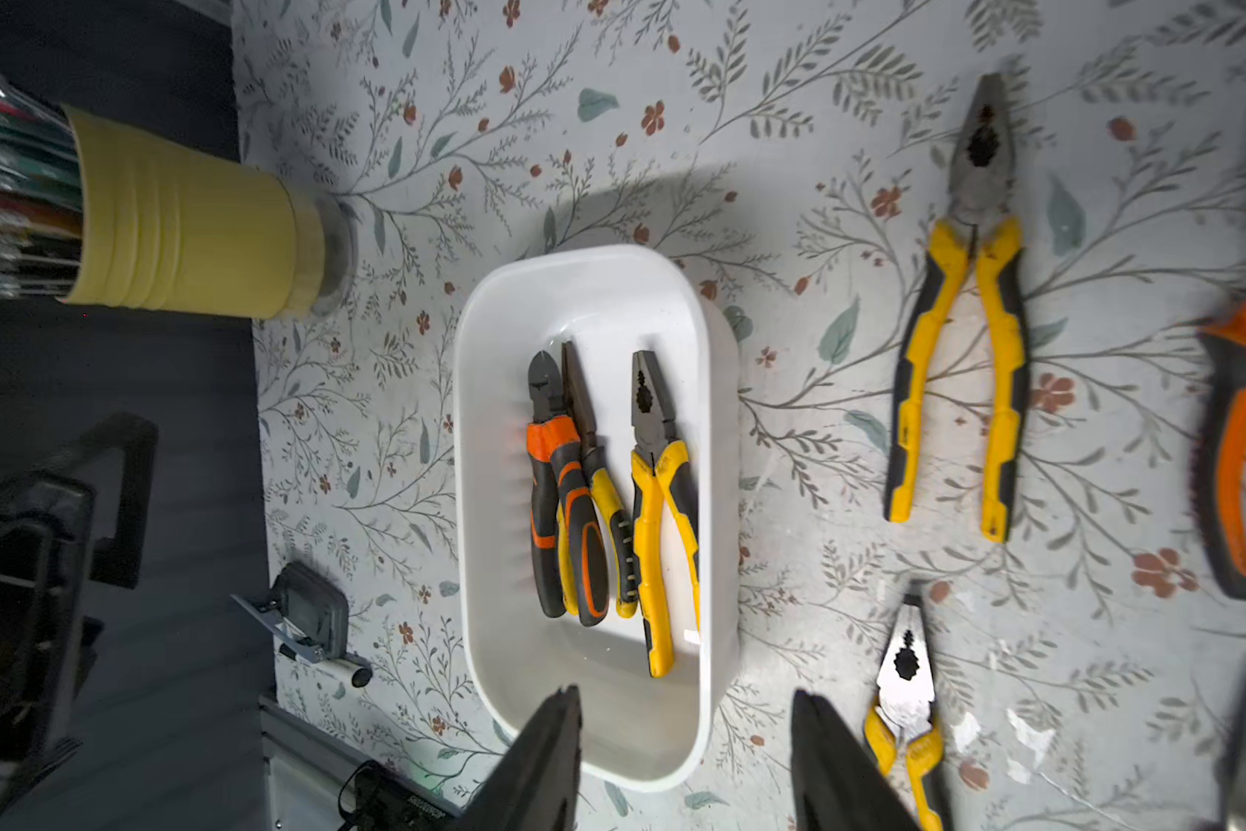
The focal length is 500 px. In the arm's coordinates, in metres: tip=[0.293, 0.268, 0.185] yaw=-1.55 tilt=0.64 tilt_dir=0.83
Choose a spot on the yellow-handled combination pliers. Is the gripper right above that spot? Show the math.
Yellow-handled combination pliers: at (977, 230)
Spot straight below the gripper: (862, 535)
Offset right in the image ~ 0.046 m
Offset up in the image ~ 0.126 m
Image right, in the arm's axes = (cos(yaw), sin(yaw)) = (cos(-1.55), sin(-1.55)) = (0.021, -1.000)
Image up, in the arm's axes = (-sin(yaw), cos(yaw)) = (1.000, 0.021)
Move = offset right * image right + offset up * image up = 0.046 * (0.021, -1.000) + 0.126 * (1.000, 0.021) = (0.127, -0.043) m
Goal = tip + move = (0.293, 0.268) + (0.127, -0.043) = (0.420, 0.225) m
Length of the move = sqrt(0.127**2 + (-0.043)**2) = 0.134 m
Lined up (within 0.02 m)? 0.134 >= 0.02, so no
